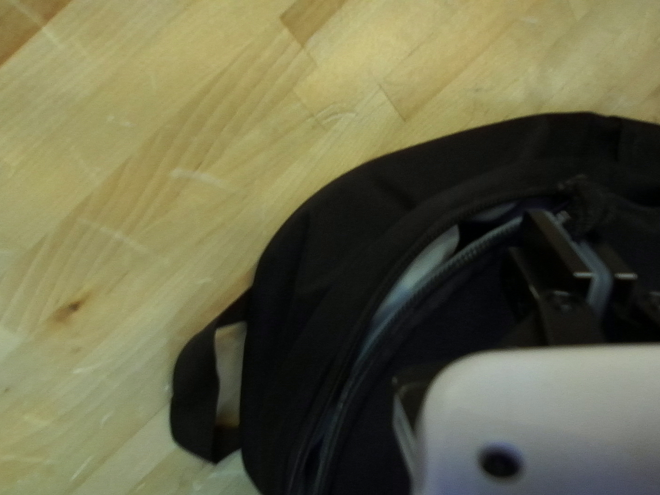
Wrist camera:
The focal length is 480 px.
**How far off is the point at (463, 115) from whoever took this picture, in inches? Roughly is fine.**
11

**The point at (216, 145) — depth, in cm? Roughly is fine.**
23

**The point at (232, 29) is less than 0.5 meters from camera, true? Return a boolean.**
true

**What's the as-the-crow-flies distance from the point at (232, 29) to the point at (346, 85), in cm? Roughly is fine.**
6

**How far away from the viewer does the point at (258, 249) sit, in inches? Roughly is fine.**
10

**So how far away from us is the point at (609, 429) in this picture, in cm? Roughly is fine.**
7

